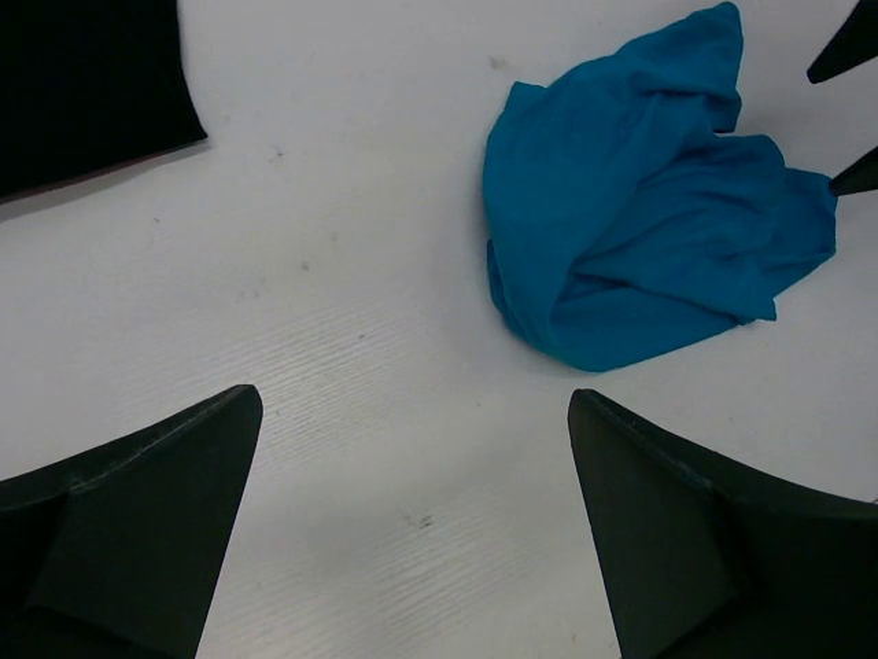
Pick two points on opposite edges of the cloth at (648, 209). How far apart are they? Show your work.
Actual size ~ 22.1 cm
Opposite edges: (590, 62), (700, 340)
Apparent size = sqrt((700 - 590)**2 + (340 - 62)**2) = 299 px
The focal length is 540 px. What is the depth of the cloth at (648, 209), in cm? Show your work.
Depth = focal length * actual size / apparent size = 540 * 22.1 / 299 = 39.9 cm
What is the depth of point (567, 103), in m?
0.38
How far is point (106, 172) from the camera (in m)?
0.36
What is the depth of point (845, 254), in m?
0.46
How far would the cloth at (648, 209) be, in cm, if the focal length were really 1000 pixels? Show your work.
Depth = focal length * actual size / apparent size = 1000 * 22.1 / 299 = 73.9 cm
